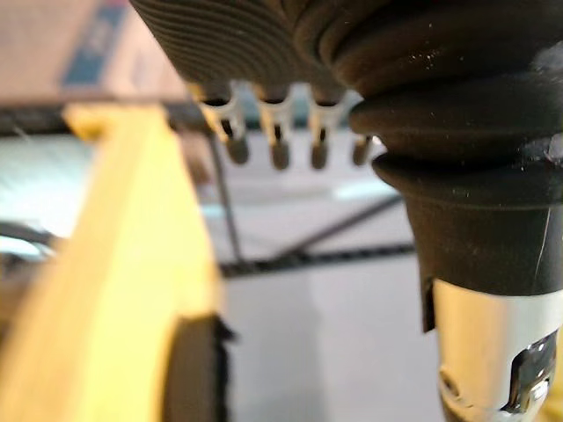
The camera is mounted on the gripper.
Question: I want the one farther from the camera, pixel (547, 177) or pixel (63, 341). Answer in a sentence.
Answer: It's pixel (63, 341).

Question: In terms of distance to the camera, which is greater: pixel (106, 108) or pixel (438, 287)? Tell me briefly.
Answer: pixel (106, 108)

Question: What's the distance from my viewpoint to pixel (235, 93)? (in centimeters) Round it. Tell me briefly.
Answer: About 11 centimeters.

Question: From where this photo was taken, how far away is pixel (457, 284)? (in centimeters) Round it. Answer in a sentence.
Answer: Pixel (457, 284) sits about 6 centimeters away.

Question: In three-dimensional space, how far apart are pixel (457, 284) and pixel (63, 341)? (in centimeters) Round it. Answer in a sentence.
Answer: They're about 20 centimeters apart.

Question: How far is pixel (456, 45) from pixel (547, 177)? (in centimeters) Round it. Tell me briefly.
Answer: Best guess: 3 centimeters.

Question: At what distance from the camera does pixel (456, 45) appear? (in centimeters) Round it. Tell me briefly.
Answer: Somewhere near 4 centimeters.

